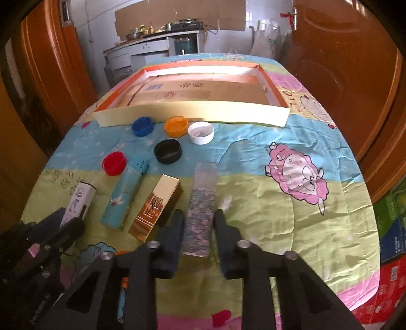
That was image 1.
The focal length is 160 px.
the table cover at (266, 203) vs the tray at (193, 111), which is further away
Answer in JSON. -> {"estimate": "tray"}
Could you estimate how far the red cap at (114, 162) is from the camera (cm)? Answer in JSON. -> {"estimate_cm": 16.7}
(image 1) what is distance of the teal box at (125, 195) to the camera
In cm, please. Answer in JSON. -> {"estimate_cm": 13.6}
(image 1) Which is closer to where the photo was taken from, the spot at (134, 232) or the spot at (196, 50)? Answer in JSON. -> {"estimate": "spot at (134, 232)"}
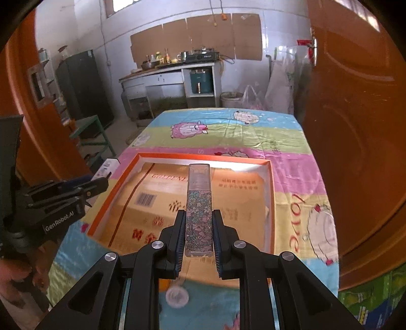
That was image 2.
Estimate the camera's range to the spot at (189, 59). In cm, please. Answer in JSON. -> {"estimate_cm": 125.0}
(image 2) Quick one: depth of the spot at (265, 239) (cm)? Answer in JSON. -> {"estimate_cm": 20.8}
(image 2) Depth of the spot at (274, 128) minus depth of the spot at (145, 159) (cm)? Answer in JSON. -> {"estimate_cm": 6.3}
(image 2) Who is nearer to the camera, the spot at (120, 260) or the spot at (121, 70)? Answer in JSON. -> {"estimate": "spot at (120, 260)"}
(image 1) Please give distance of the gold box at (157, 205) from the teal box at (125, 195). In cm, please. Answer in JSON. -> {"estimate_cm": 4.1}
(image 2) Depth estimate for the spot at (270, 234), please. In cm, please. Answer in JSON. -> {"estimate_cm": 19.9}
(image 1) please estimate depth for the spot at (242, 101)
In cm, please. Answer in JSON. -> {"estimate_cm": 23.2}
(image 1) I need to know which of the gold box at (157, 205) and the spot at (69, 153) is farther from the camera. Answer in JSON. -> {"estimate": "spot at (69, 153)"}
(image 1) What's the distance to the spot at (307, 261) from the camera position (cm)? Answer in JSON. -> {"estimate_cm": 9.3}
